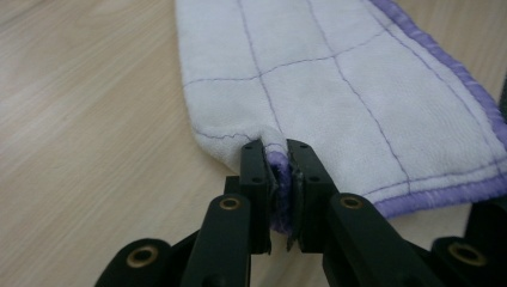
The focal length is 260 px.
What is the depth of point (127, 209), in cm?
11.6
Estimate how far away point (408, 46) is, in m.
0.146
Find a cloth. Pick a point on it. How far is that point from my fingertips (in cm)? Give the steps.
Where the fingertips would meet: at (275, 160), depth ≈ 11.4 cm
Cloth: at (323, 73), depth ≈ 13.9 cm
Ahead = object depth - fingertip depth = 13.9 - 11.4 = 2.5 cm
Right of the fingertips ≈ 2.8 cm
Down from the fingertips ≈ -4.5 cm
Distance = √(ahead² + right² + down²) = √(2.5² + 2.8² + (-4.5)²) = 5.9 cm
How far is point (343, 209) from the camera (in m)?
0.064
